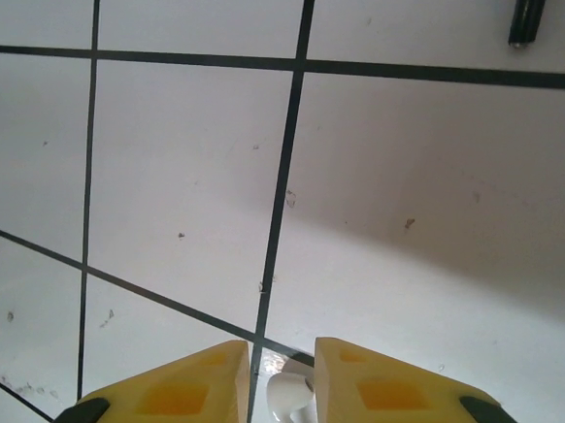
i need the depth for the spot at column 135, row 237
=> 168 mm.
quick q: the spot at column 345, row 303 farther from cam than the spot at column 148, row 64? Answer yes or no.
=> No.
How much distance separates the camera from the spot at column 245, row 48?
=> 135 mm.
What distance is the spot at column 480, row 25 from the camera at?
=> 104 mm.
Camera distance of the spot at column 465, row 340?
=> 114 mm.
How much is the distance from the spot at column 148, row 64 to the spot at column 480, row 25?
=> 119 mm.
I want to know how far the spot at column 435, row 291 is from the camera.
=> 116 mm.
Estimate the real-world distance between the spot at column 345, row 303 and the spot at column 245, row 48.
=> 95 mm.
